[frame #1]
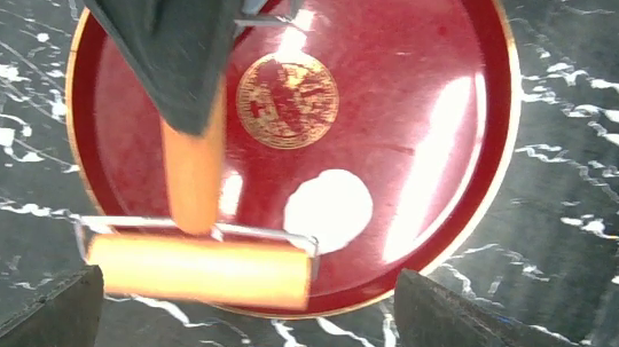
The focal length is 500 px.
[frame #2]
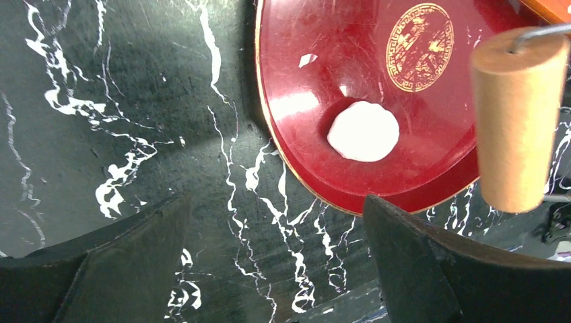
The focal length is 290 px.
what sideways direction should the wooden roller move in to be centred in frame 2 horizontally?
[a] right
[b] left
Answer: [b] left
